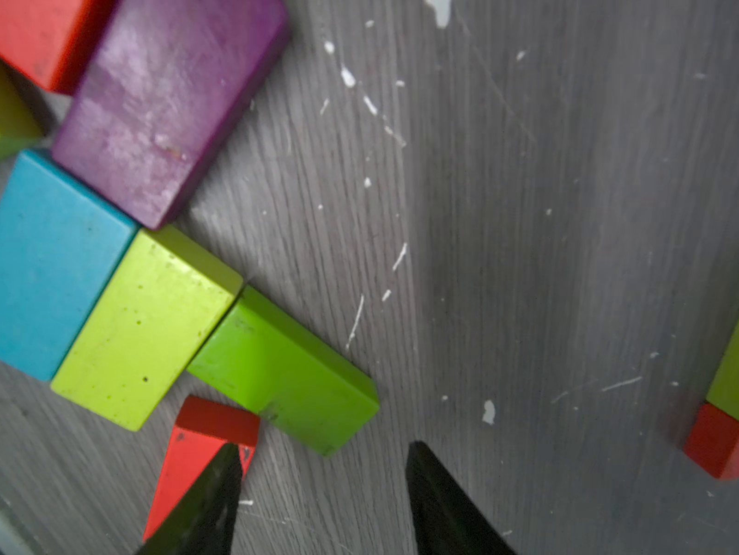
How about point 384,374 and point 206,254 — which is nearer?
point 206,254

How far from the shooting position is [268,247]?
0.318ft

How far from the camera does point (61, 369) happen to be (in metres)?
0.084

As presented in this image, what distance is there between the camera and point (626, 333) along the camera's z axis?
0.437 ft

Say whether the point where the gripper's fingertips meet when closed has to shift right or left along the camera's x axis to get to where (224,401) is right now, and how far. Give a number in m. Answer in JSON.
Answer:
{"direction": "left", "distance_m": 0.044}

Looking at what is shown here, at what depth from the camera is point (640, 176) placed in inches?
4.40

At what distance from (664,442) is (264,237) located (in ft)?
0.638

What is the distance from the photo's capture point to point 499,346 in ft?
0.412

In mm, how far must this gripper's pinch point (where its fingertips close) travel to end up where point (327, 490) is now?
58

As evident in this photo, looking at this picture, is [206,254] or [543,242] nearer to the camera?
[206,254]

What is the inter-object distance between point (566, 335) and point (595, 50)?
0.086 meters

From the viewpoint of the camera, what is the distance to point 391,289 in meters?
0.110

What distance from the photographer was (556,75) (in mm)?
96

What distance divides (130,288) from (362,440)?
0.334 ft

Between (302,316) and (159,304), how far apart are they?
0.147 feet

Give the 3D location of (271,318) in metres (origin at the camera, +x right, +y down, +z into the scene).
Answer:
(-0.031, 0.012, 0.095)

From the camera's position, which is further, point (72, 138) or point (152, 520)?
point (152, 520)

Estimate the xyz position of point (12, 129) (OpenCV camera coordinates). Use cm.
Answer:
(-8.9, -3.4, 6.6)

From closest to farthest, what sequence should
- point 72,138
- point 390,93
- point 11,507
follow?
1. point 72,138
2. point 390,93
3. point 11,507

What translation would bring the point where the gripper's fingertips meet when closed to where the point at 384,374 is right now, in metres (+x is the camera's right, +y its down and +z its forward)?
(0.017, -0.017, 0.027)

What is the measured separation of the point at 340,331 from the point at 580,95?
99 millimetres

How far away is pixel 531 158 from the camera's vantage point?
103 millimetres

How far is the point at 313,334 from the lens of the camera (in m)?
0.107

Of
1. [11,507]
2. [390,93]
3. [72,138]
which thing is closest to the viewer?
[72,138]

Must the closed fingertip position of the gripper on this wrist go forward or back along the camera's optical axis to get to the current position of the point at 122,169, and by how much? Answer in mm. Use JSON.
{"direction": "back", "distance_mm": 24}

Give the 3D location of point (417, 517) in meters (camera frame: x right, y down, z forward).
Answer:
(0.013, 0.062, 0.088)
